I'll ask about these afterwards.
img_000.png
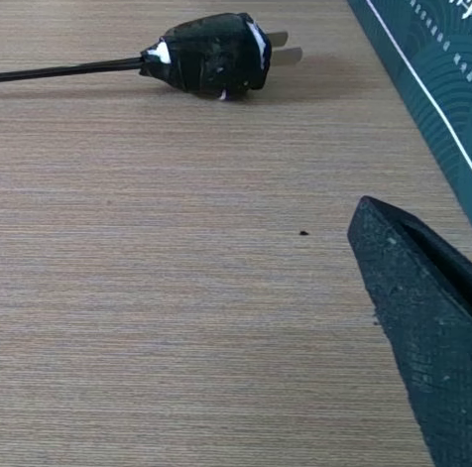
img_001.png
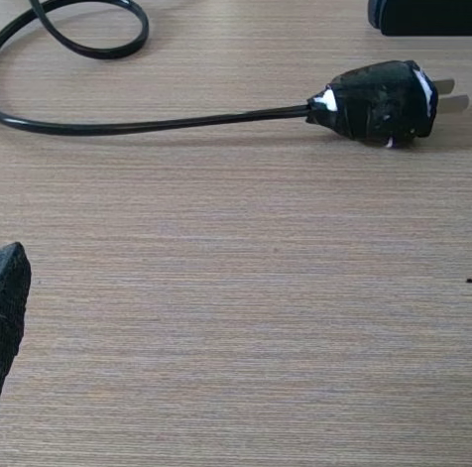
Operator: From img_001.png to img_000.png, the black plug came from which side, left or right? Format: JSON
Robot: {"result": "right"}
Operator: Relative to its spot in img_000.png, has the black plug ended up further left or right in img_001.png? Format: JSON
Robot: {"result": "right"}
